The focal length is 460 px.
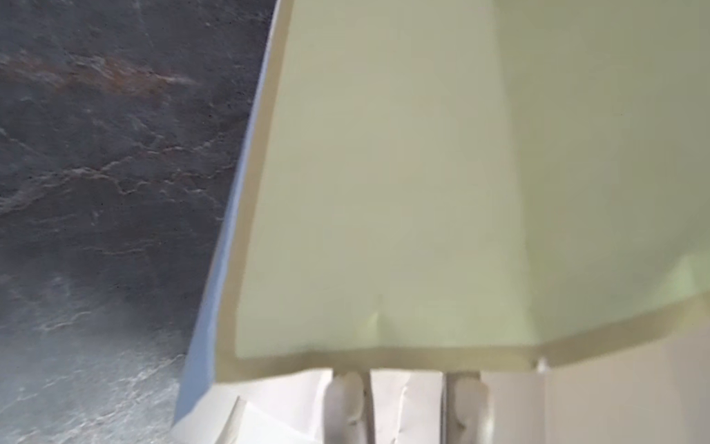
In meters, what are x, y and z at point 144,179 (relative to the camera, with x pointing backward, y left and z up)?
(-0.174, 0.073, 0.014)

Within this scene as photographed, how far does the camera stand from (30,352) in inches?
6.07

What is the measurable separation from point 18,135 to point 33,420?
3.25 inches

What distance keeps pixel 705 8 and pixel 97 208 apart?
0.559 ft

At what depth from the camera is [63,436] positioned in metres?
0.160

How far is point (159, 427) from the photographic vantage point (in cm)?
17.8

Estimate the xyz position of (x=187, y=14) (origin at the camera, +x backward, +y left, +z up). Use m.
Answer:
(-0.181, 0.060, 0.071)

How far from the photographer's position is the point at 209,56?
0.614 ft

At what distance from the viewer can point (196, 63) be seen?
0.184m

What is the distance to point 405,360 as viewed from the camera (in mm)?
74

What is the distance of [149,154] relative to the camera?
174 millimetres

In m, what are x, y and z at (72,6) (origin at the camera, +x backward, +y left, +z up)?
(-0.159, 0.088, 0.063)

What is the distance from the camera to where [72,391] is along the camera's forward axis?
0.529 ft

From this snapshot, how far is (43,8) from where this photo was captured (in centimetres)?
15.5
